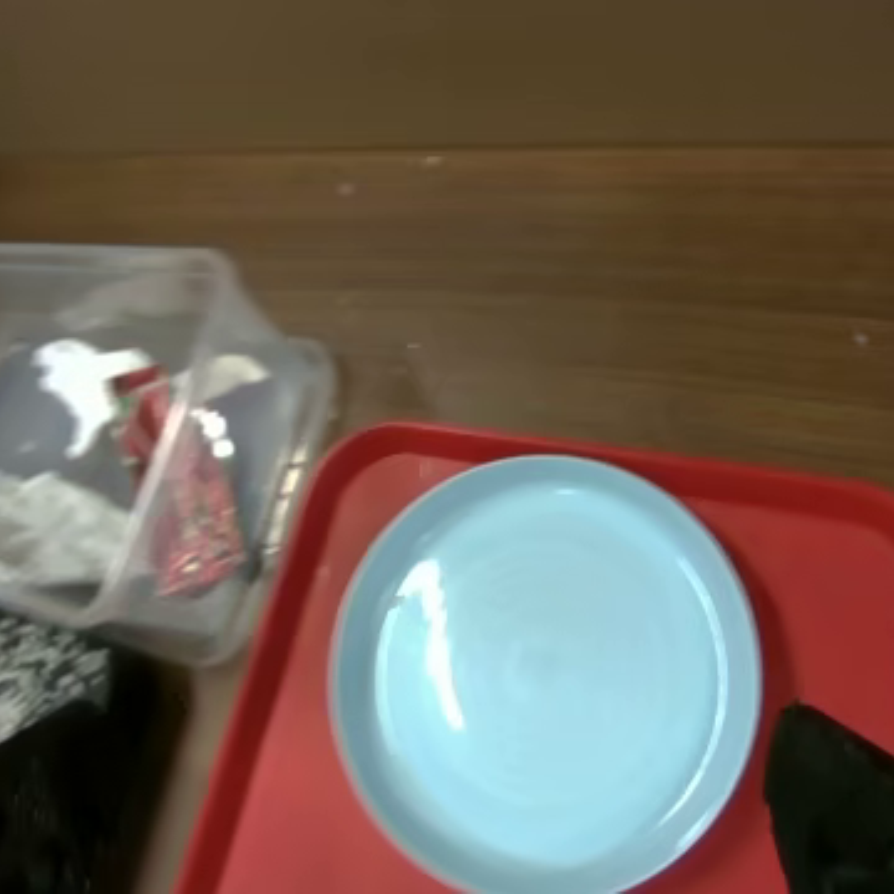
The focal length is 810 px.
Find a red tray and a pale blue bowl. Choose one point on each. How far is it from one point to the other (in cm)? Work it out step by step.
Red tray: at (848, 559), depth ~ 32.7 cm
Pale blue bowl: at (550, 654), depth ~ 35.7 cm
Offset in the image plane ~ 12.6 cm
Depth offset = 35.7 - 32.7 = 3.0 cm
Distance = sqrt(offset in the image plane**2 + depth offset**2) = sqrt(12.6**2 + 3.0**2) = 13.0 cm
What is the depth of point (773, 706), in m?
0.318
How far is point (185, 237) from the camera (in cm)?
56.0
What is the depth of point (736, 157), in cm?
41.8
